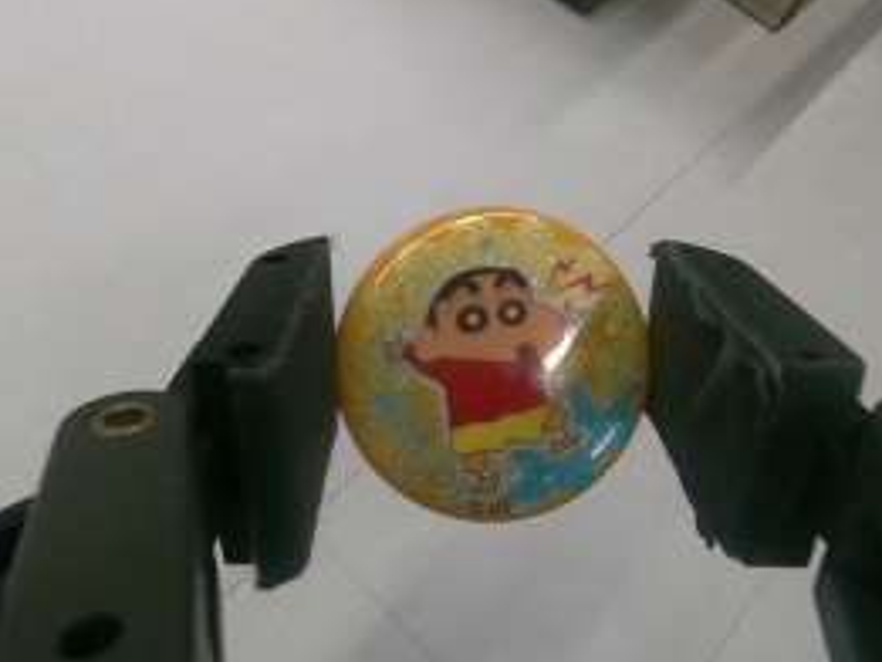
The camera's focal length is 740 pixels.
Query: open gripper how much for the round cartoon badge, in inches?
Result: 1.6 inches.
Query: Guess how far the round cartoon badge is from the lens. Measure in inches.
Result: 3.6 inches.
